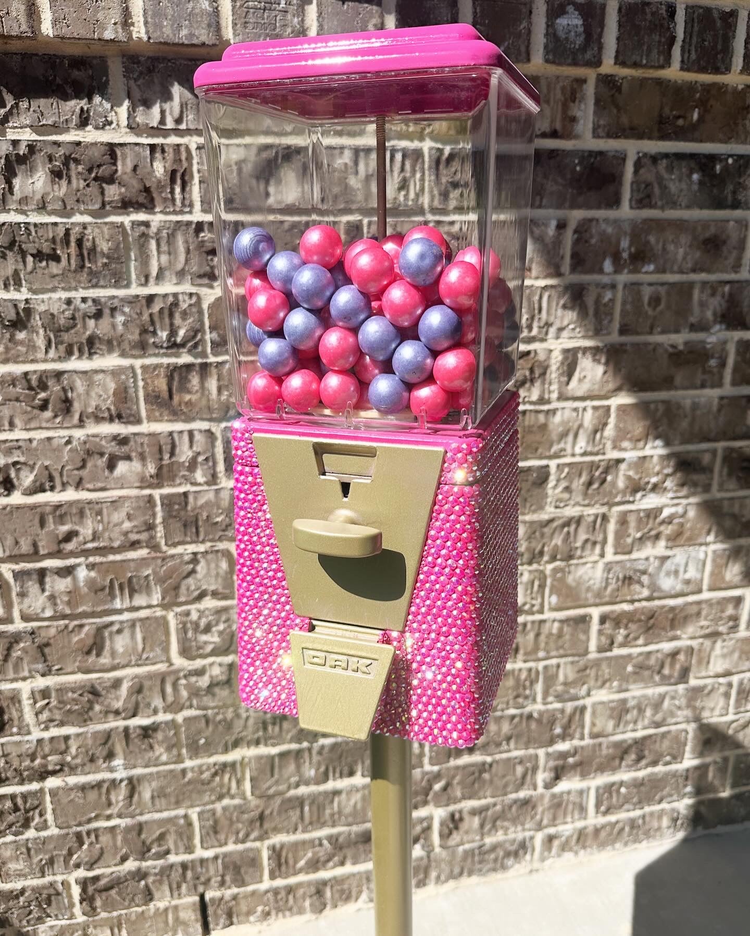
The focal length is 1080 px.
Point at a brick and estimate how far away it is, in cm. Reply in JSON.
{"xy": [123, 583], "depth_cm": 96.2}
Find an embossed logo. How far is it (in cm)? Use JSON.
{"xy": [338, 662], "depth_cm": 68.5}
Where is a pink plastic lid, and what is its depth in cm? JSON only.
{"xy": [359, 57], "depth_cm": 61.4}
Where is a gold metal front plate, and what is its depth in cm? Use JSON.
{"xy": [350, 524], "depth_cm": 66.4}
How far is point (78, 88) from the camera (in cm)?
84.4
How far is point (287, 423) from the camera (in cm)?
69.6
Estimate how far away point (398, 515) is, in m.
0.664
